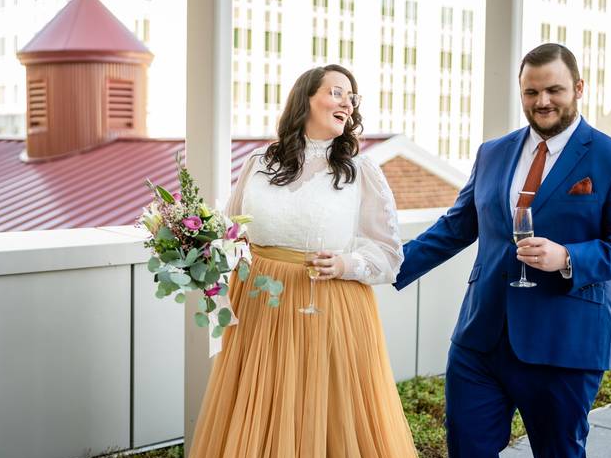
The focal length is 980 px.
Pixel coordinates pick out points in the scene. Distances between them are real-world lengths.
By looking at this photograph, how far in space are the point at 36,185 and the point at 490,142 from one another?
103 feet

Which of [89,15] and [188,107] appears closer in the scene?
[188,107]

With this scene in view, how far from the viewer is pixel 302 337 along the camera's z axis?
3.82 metres

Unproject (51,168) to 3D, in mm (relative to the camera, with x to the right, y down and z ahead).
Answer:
(-9241, -2206, 35342)

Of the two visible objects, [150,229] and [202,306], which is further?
[202,306]

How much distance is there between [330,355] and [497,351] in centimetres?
63

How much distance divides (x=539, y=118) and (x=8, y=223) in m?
28.5

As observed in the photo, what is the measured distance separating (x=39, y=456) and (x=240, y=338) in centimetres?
181

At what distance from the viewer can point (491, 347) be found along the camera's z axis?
12.2 ft

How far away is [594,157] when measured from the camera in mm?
3558

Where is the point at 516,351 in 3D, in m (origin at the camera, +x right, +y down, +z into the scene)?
(0.76, 0.44, 3.59)

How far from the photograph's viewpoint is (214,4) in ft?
16.5

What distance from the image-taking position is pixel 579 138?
360cm

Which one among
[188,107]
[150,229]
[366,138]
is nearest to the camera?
[150,229]

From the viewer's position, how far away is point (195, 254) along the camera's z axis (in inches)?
135

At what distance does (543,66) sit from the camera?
350cm

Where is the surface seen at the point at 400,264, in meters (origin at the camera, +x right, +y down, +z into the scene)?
(0.38, 0.14, 3.98)

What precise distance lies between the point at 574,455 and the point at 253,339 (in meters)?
1.26

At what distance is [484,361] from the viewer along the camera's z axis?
377 cm

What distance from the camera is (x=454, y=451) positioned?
3.83 m

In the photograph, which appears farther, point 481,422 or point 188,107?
point 188,107

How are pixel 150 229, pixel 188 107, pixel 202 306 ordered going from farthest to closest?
1. pixel 188 107
2. pixel 202 306
3. pixel 150 229

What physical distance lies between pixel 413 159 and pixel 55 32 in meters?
14.6
